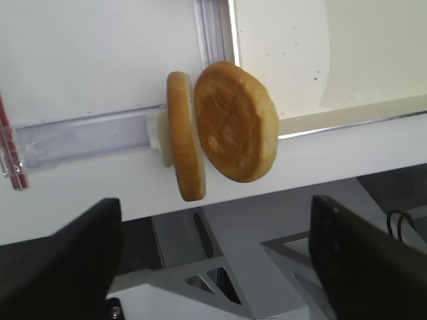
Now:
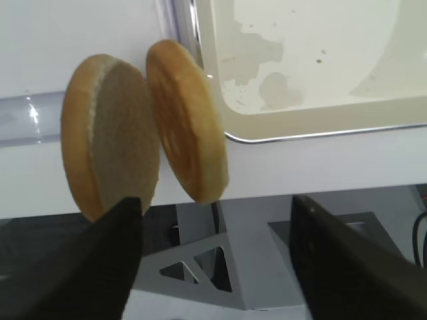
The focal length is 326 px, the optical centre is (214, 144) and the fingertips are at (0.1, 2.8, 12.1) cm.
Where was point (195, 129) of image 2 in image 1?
[259, 113]
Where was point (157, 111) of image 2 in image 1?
[206, 118]
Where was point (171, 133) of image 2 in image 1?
[226, 128]
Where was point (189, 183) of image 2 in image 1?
[242, 164]
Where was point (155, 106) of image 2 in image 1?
[202, 115]
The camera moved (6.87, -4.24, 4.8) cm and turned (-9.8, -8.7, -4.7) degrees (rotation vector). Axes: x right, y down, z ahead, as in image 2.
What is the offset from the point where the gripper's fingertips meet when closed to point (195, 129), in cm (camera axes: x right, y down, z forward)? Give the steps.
In image 1: (259, 113)
Lens distortion: small
With the camera's turn undone = (259, 113) rotated by (9.8, 8.7, 4.7) degrees = (318, 59)
Disparity in x = 318 - 195 = 123 px
Pixels from centre = 318 - 214 = 104 px
Depth = (focal length · move right - pixels from centre · move ahead) / disparity = (326 · 6.87 - 104 · 4.8) / 123 = (2239.62 - 499.2) / 123 = 1740.42 / 123 = 14.1 cm
Right of the camera = (x - centre x) · depth / focal length = (195 - 214) · 14.1 / 326 = -0.8 cm
Down from the camera = (y - centre y) · depth / focal length = (129 - 144) · 14.1 / 326 = -0.6 cm
From the fingertips = (right, down, depth) - fingertips = (-0.8, -0.6, 14.1) - (0.1, 2.8, 12.1) = (-0.9, -3.4, 2.0) cm
If I closed now, would that point be between the fingertips? no
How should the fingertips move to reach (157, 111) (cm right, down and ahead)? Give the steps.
In image 1: (206, 118)
Lens distortion: small
With the camera's turn undone = (206, 118) rotated by (9.8, 8.7, 4.7) degrees = (261, 62)
Disparity in x = 261 - 157 = 104 px
Pixels from centre = 261 - 214 = 47 px
Depth = (focal length · move right - pixels from centre · move ahead) / disparity = (326 · 6.87 - 47 · 4.8) / 104 = (2239.62 - 225.6) / 104 = 2014.02 / 104 = 19.4 cm
Right of the camera = (x - centre x) · depth / focal length = (157 - 214) · 19.4 / 326 = -3.4 cm
Down from the camera = (y - centre y) · depth / focal length = (111 - 144) · 19.4 / 326 = -2.0 cm
From the fingertips = (right, down, depth) - fingertips = (-3.4, -2.0, 19.4) - (0.1, 2.8, 12.1) = (-3.5, -4.8, 7.3) cm
If I closed now, would that point be between the fingertips? no
